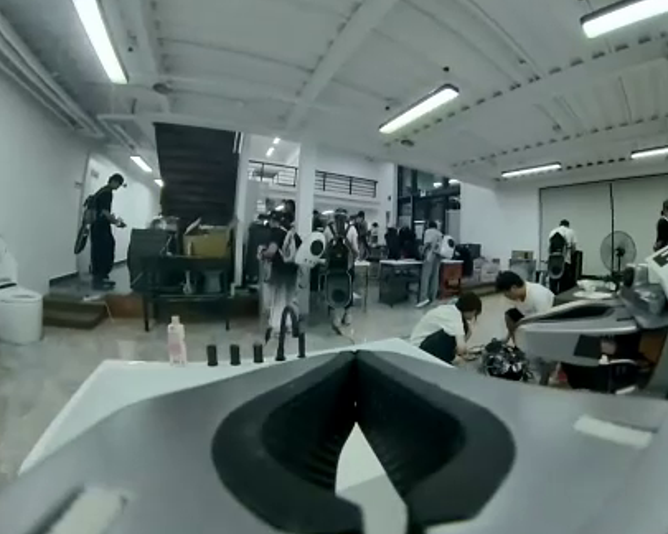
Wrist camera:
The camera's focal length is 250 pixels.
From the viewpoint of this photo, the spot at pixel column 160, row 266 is 107 inches away.
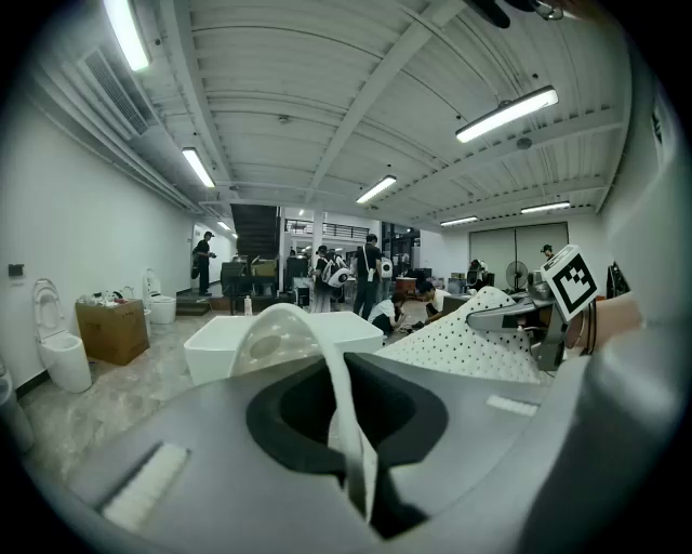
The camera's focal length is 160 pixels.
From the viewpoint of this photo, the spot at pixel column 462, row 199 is 142 inches away.
